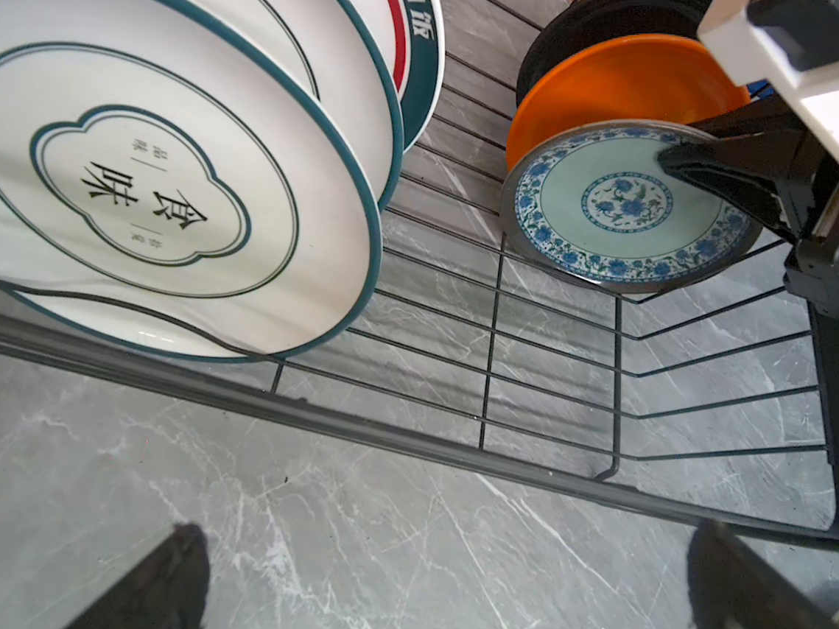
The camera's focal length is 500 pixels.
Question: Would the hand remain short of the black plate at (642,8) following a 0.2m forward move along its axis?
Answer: Yep.

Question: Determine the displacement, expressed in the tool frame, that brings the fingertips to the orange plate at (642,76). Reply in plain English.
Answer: It's 0.116m right, 0.052m up and 0.243m forward in the gripper's frame.

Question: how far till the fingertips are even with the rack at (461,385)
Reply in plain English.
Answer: Roughly 0.189m.

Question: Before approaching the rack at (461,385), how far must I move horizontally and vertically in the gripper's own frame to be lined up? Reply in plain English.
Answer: To line the gripper up with the rack at (461,385) in its own frame, it should move 0.010m right and 0.116m down.

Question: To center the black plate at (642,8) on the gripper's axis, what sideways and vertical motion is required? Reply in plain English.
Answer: 0.119m right and 0.085m up should do it.

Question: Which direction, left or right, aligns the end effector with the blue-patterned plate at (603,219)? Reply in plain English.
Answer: It's right for the blue-patterned plate at (603,219).

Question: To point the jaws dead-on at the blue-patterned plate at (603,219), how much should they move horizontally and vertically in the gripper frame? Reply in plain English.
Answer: It's 0.106m right and 0.032m down.

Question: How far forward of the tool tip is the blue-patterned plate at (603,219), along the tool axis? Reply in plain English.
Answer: Roughly 0.245m.

